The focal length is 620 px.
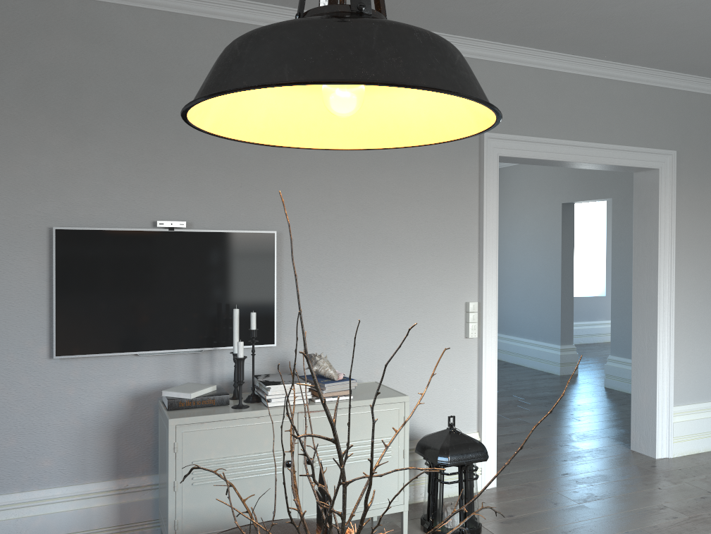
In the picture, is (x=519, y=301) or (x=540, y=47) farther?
(x=519, y=301)

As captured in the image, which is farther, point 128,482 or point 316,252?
point 316,252

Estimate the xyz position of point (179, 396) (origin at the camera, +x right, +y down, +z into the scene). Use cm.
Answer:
(-79, 58, 281)

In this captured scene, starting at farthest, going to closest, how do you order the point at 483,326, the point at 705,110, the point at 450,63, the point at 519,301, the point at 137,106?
the point at 519,301
the point at 705,110
the point at 483,326
the point at 137,106
the point at 450,63

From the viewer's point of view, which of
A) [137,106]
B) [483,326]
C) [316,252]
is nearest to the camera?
[137,106]

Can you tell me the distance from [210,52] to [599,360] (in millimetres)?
7249

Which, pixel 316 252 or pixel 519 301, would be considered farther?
pixel 519 301

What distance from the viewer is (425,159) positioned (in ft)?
12.1

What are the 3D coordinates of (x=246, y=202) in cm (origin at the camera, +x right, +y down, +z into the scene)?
(-57, -34, 327)

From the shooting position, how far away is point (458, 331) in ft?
12.5

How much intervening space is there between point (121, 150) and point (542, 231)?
5.97 meters

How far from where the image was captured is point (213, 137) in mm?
3193

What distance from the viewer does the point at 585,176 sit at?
7186 mm

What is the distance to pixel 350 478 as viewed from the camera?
117 inches

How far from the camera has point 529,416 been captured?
5.63m

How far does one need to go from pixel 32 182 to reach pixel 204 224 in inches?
31.5

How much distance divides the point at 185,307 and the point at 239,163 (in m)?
0.79

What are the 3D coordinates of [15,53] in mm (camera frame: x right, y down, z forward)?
(-1544, -966, 2827)

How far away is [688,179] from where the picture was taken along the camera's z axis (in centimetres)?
457

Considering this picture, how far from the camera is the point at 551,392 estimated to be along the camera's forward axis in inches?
260

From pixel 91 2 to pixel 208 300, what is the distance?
59.9 inches

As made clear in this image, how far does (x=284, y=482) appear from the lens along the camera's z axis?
3.15 ft

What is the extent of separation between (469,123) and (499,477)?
350cm
